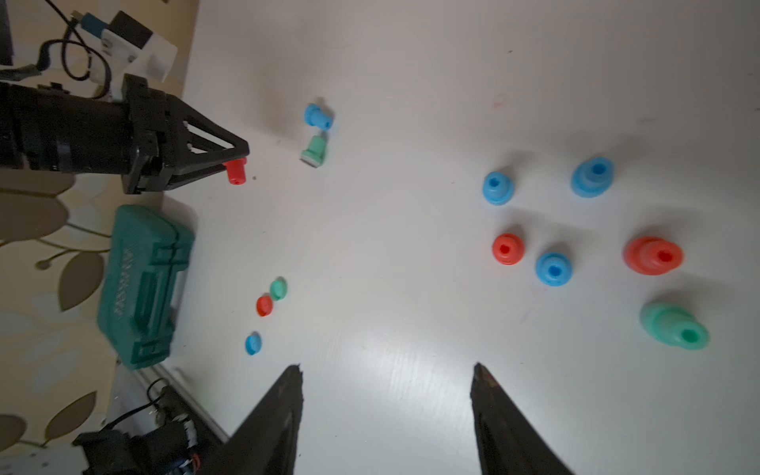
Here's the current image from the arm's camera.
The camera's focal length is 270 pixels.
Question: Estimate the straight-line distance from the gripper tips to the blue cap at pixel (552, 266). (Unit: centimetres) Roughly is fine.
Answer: About 18 cm straight-line.

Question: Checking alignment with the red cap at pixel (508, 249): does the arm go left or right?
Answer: Should be right.

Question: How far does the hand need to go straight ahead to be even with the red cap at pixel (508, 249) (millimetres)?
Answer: Something like 136 mm.

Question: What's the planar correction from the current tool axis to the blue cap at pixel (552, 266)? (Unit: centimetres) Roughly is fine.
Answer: Move the gripper 13 cm right and 3 cm down.

